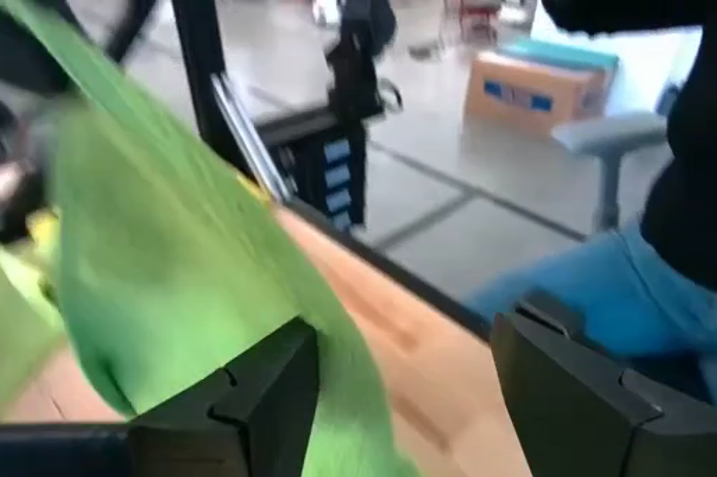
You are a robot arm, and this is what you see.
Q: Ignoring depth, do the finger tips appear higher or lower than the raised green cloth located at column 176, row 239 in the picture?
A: lower
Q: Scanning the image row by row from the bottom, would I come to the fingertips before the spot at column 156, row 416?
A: no
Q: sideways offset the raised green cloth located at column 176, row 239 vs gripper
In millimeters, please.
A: left: 59 mm
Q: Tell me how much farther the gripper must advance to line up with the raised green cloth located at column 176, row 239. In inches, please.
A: approximately 0.3 in
